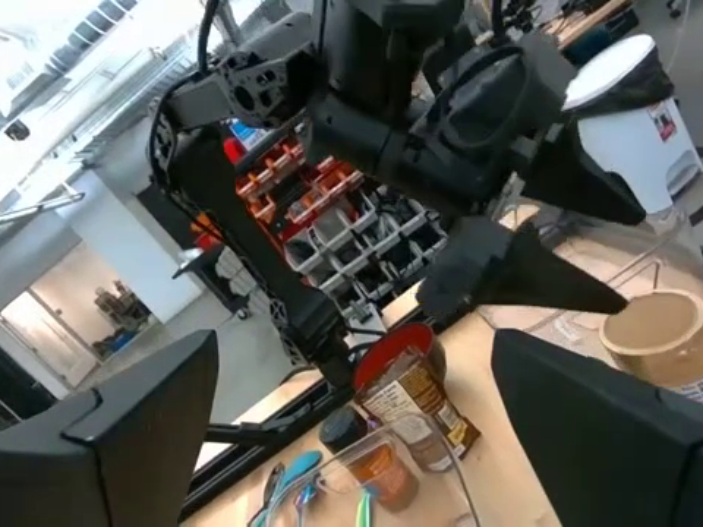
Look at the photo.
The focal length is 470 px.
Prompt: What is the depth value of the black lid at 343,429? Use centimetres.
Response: about 43.4 centimetres

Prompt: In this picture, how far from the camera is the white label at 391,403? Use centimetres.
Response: about 43.5 centimetres

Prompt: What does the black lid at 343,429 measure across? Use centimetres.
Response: about 4.2 centimetres

